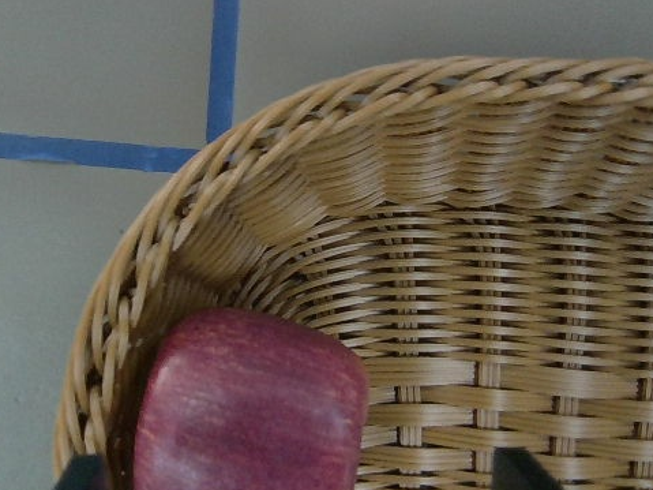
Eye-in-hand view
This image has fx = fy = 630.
What lateral and vertical jog brings the TCP onto the line toward the purple apple located at (252, 414)? [millimeters] Positive means right and up.
Answer: [-11, 7]
How far is the purple apple located at (252, 414) from me, looking through this camera? [millimeters]
Answer: 177
